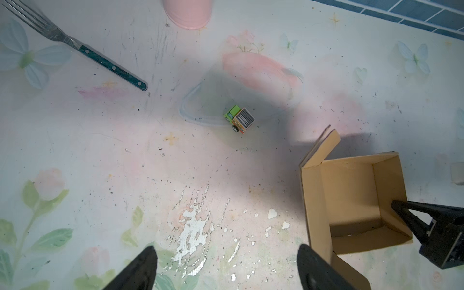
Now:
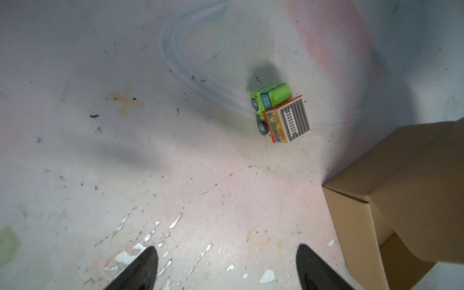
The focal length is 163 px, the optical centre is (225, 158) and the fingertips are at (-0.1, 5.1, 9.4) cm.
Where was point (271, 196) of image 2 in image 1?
[255, 163]
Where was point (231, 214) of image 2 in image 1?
[235, 179]
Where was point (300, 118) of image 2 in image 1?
[247, 116]
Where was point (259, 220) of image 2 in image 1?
[253, 179]
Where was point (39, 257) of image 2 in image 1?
[151, 219]
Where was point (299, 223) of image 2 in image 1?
[279, 175]
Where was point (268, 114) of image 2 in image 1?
[233, 121]
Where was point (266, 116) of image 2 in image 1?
[233, 122]
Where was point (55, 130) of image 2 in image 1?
[147, 160]
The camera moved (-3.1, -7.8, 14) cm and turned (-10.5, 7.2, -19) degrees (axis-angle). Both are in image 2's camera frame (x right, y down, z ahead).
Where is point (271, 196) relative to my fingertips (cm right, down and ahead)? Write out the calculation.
Match in image 1: (255, 163)
Lens distortion: small
With the camera's turn undone = (255, 163) rotated by (10.5, -7.2, 19) degrees = (236, 140)
Shift in y = 140 − 196 = -56 px
Pixels from centre = 140 − 158 = -18 px
Depth = (focal length × move down − pixels from centre × move ahead) / shift = (163 × (-7.8) − (-18) × 14) / (-56) = (-1271.4 − (-252)) / (-56) = -1019.4 / (-56) = 18.2 cm
Right of the camera ≈ 5.1 cm
Down from the camera ≈ 4.0 cm
Offset = (right, down, depth) − fingertips = (5.1, 4.0, 18.2) − (-0.1, 5.1, 9.4) = (5.2, -1.1, 8.8) cm
Between the fingers? no
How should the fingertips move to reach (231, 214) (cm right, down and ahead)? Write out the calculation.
Match in image 1: (235, 179)
Lens distortion: small
With the camera's turn undone = (235, 179) rotated by (10.5, -7.2, 19) degrees = (212, 148)
Shift in y = 148 − 214 = -66 px
Pixels from centre = 148 − 158 = -10 px
Depth = (focal length × move down − pixels from centre × move ahead) / shift = (163 × (-7.8) − (-10) × 14) / (-66) = (-1271.4 − (-140)) / (-66) = -1131.4 / (-66) = 17.1 cm
Right of the camera ≈ 0.6 cm
Down from the camera ≈ 5.5 cm
Offset = (right, down, depth) − fingertips = (0.6, 5.5, 17.1) − (-0.1, 5.1, 9.4) = (0.7, 0.4, 7.7) cm
Between the fingers? no
